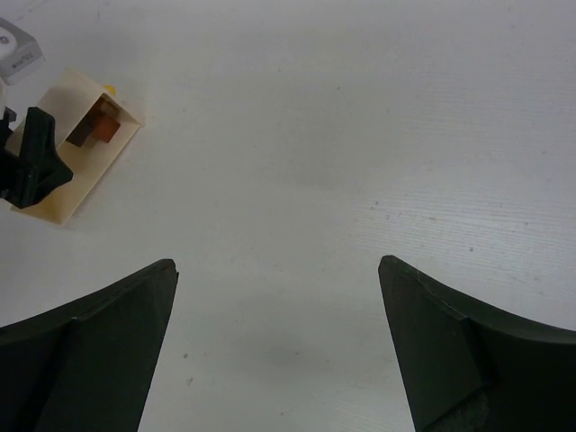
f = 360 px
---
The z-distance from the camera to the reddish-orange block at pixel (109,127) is 17.5 in.
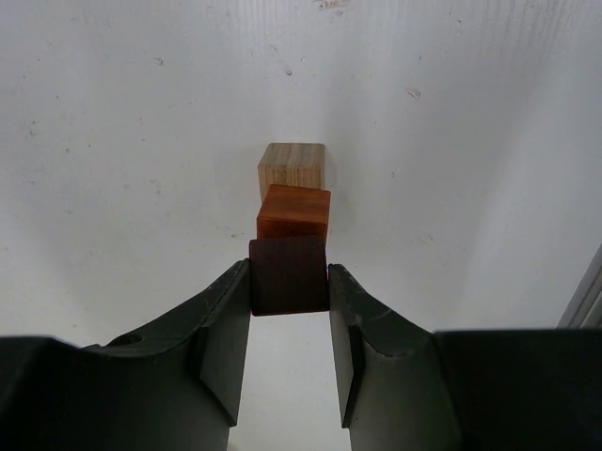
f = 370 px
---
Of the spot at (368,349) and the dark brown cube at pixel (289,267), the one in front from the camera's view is the spot at (368,349).
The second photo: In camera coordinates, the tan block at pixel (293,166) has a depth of 6.7 in.
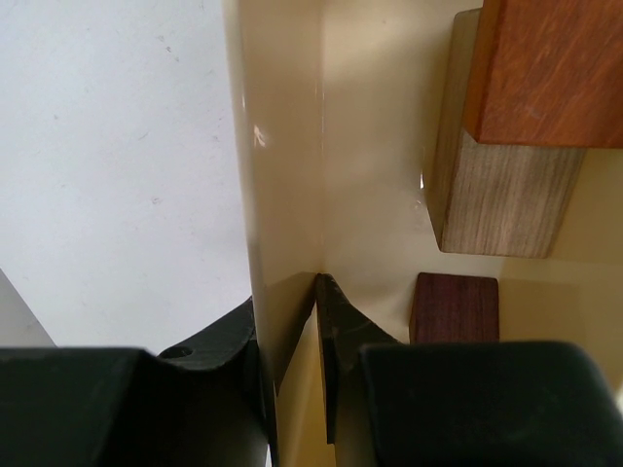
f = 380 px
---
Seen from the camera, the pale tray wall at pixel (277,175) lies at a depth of 3.9 in.
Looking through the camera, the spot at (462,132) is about 4.0 in away.
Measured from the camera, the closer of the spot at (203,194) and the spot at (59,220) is the spot at (203,194).
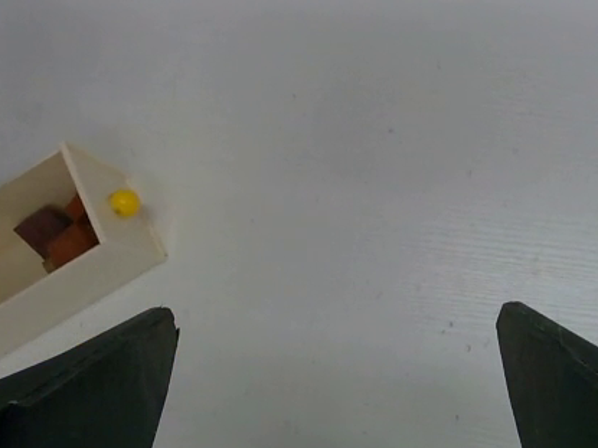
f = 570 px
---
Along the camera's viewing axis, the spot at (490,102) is 15.0 in out.
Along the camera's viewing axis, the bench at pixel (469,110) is 15.1 in out.
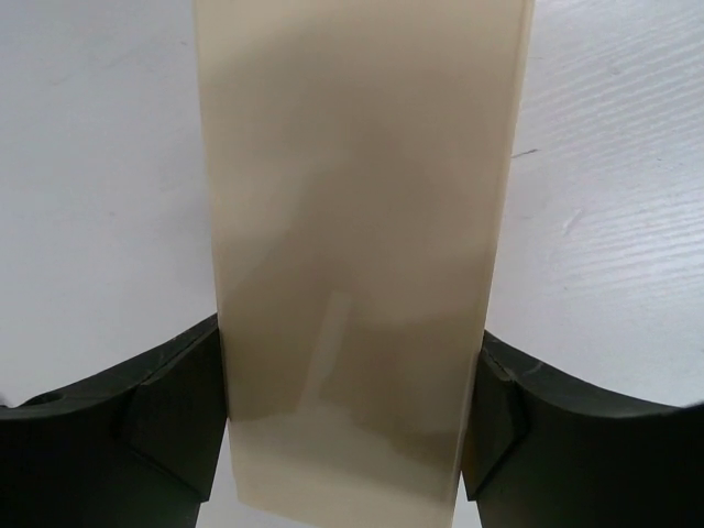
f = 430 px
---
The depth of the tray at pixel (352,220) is 3.8 in.
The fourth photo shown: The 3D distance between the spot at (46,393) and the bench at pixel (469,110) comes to 13.6 in.
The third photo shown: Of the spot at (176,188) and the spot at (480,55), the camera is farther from the spot at (176,188).
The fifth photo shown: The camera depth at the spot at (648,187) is 5.9 in.
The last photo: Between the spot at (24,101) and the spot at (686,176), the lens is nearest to the spot at (686,176).
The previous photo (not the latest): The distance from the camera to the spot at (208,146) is 16.8 in.
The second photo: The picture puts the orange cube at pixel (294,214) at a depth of 6.0 in.
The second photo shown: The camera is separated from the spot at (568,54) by 6.2 in.
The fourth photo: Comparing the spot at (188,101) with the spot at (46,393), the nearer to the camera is the spot at (46,393).
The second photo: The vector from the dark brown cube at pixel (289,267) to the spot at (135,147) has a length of 4.8 in.
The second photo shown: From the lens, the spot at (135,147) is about 8.0 in away.
